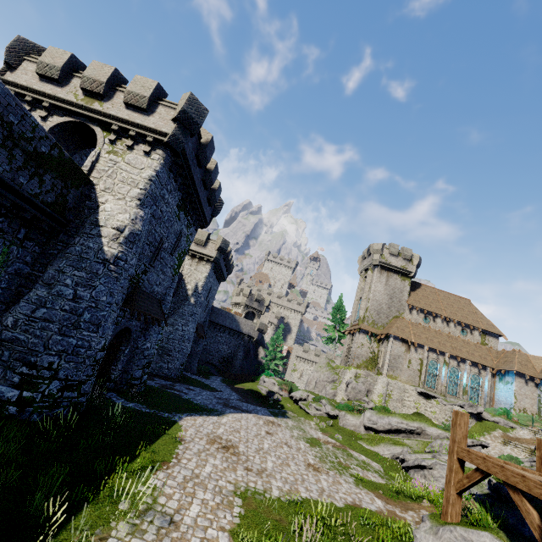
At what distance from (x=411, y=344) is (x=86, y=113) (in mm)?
41559

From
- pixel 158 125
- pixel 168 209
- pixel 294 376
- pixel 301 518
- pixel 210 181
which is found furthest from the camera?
pixel 294 376

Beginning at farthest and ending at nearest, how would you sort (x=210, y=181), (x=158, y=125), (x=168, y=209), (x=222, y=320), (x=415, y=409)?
(x=222, y=320), (x=415, y=409), (x=210, y=181), (x=168, y=209), (x=158, y=125)

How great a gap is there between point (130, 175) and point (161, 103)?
14.9ft

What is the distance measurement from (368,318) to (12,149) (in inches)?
1623

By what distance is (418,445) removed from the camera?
23.2 m

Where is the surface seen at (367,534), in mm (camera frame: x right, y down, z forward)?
(3491, 9499, 9758)

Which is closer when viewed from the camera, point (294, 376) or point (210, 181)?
point (210, 181)

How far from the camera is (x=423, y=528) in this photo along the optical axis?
8258 mm

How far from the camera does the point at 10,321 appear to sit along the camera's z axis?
11094 mm

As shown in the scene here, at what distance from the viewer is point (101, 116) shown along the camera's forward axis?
48.4 ft

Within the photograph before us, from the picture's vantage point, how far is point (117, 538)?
6.12m

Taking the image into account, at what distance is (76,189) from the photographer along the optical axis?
12.9m

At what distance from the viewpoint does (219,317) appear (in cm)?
4828

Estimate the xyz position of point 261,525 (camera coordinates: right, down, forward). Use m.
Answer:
(-0.29, 7.65, 8.15)

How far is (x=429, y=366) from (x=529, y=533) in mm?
33304

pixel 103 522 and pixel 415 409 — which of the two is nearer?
pixel 103 522

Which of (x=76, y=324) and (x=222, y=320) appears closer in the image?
(x=76, y=324)

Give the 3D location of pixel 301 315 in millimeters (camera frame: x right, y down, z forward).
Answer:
(8480, 12541, 76438)

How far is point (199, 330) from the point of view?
115ft

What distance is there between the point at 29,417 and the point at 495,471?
15.6 m

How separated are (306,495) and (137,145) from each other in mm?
18707

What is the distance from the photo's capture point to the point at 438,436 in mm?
23328
